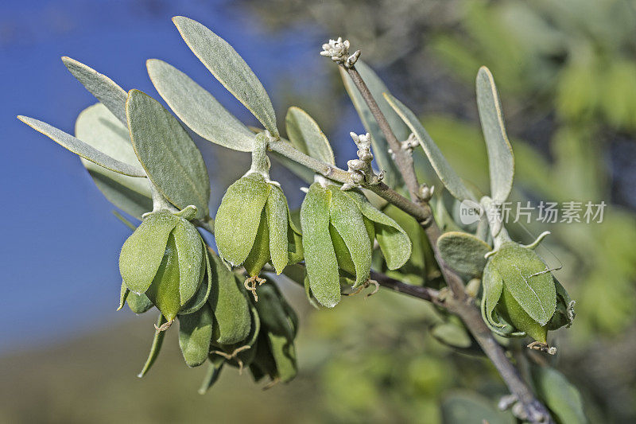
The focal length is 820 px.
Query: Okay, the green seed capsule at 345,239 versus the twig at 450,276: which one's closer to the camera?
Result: green seed capsule
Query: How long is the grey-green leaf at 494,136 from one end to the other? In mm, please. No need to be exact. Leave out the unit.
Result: 30
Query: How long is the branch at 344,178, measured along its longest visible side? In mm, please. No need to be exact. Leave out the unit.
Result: 36
